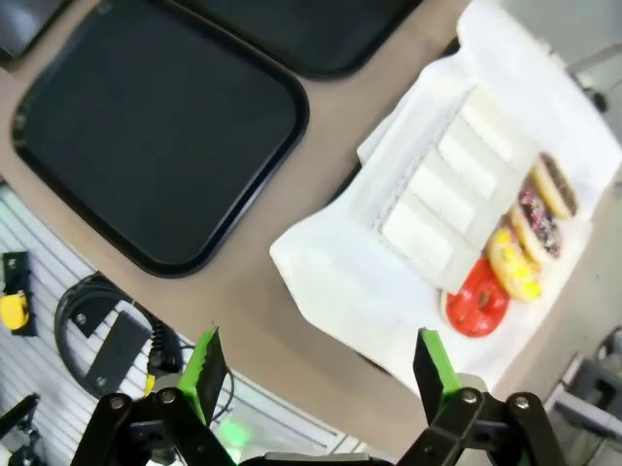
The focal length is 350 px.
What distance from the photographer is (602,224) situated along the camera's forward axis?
42.9cm

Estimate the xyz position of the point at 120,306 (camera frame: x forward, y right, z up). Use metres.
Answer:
(0.486, -0.297, -0.103)

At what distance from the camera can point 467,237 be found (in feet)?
1.145

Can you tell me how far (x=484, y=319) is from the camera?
0.356 meters

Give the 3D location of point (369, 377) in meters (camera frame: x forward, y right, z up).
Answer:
(0.392, 0.069, -0.163)

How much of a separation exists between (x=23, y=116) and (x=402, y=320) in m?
0.541

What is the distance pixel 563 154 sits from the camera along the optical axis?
14.57 inches

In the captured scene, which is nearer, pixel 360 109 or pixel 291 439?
pixel 360 109

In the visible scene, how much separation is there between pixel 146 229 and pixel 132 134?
110 mm

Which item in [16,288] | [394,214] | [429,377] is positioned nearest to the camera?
[429,377]

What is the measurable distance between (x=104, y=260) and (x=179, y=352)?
0.708ft

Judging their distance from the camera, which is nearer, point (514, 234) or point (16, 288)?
point (514, 234)

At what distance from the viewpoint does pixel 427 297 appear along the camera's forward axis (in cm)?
38.2

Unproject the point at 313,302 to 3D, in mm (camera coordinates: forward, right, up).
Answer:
(342, 2, -61)

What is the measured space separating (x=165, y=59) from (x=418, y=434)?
0.568 metres

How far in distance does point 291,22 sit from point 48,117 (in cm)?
32.6

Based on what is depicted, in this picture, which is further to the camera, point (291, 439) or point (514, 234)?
point (291, 439)

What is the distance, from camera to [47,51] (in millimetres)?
328

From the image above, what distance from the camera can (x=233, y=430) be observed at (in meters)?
0.516

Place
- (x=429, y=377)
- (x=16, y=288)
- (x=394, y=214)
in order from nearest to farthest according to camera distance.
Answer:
1. (x=429, y=377)
2. (x=394, y=214)
3. (x=16, y=288)

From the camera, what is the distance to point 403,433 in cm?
40.1

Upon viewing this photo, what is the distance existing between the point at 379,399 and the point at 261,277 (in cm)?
20.7

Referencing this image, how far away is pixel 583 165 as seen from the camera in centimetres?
37.6
